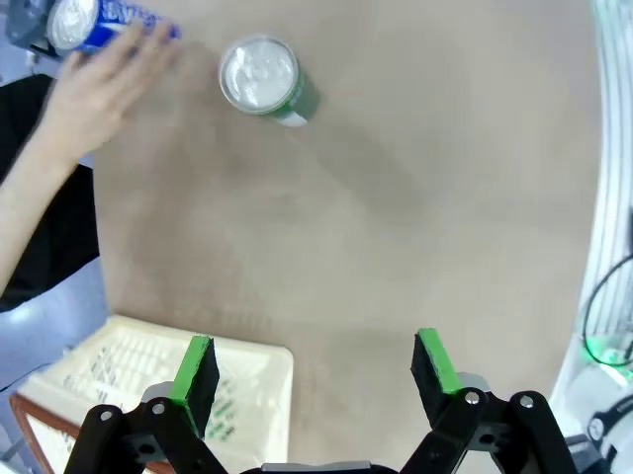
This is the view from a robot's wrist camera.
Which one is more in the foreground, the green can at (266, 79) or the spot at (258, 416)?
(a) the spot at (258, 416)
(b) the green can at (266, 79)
b
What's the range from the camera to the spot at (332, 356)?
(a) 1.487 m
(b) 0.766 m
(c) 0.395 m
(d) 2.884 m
c
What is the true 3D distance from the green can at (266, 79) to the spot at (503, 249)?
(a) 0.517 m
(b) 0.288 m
b
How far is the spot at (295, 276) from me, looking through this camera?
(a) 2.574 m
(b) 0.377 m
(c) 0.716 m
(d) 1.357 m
b
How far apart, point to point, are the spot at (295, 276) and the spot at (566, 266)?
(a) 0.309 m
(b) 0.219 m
a
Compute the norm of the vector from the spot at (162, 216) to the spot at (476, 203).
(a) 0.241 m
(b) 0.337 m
b
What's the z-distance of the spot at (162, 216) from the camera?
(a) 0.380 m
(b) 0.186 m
a
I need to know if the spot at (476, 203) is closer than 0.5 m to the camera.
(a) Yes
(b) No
a
